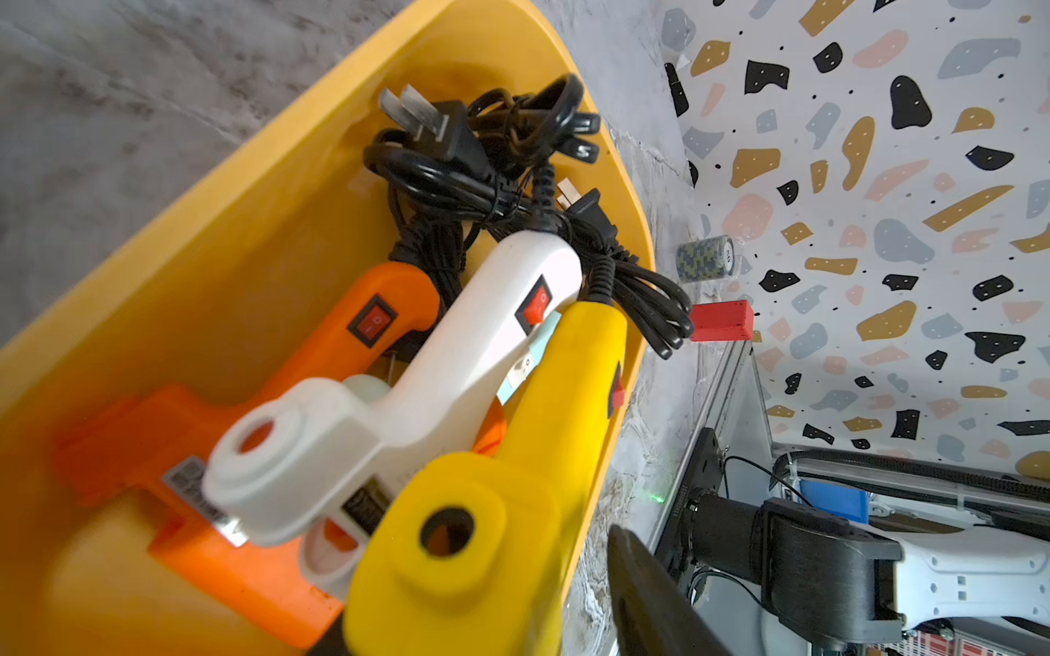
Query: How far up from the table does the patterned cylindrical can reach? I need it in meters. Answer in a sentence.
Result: It's 0.042 m tall.
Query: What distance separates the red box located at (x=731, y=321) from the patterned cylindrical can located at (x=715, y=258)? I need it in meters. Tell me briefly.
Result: Around 0.060 m, point to point.
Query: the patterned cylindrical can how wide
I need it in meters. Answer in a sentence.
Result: I'd put it at 0.038 m.
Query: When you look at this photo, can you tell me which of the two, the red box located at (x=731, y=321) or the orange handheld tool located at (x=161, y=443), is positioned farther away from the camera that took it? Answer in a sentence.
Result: The red box is farther.
